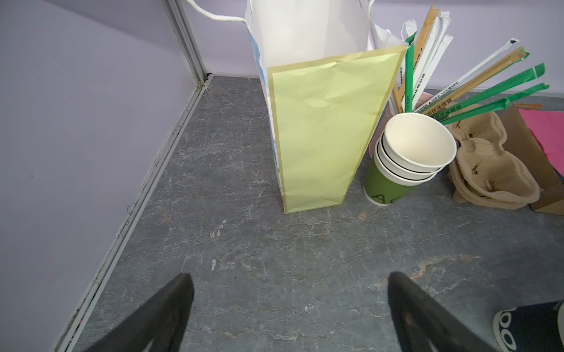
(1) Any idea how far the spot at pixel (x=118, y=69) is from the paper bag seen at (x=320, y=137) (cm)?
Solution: 42.9
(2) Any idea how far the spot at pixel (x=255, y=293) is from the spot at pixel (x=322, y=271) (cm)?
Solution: 11.1
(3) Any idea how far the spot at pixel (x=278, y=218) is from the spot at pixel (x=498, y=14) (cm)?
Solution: 61.9
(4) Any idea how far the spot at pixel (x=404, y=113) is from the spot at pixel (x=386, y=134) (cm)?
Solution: 5.0
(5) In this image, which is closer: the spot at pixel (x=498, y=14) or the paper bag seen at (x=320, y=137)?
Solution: paper bag seen at (x=320, y=137)
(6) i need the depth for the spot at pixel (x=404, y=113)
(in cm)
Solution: 28.4
